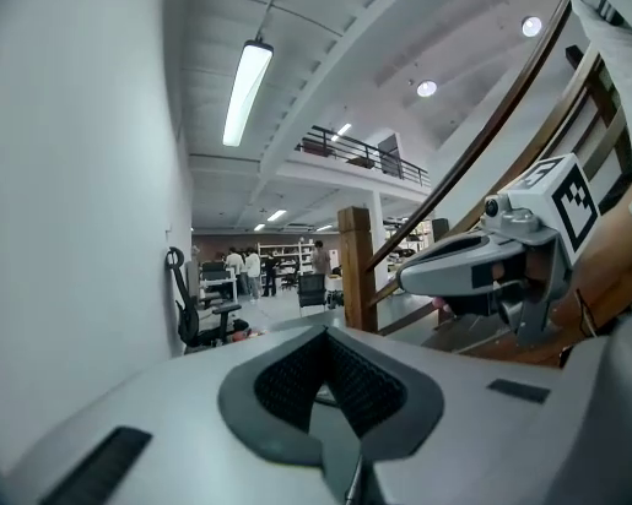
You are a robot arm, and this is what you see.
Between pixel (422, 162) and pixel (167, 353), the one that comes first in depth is pixel (167, 353).
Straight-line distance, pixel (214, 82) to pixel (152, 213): 128.2 cm.
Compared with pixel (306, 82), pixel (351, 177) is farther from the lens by 229.1 cm.
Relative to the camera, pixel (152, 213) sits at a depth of 104.2 cm.
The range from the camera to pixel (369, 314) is 111.8 cm.
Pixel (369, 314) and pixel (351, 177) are 321.3 cm apart.
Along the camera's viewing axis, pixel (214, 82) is 116.9 cm out.
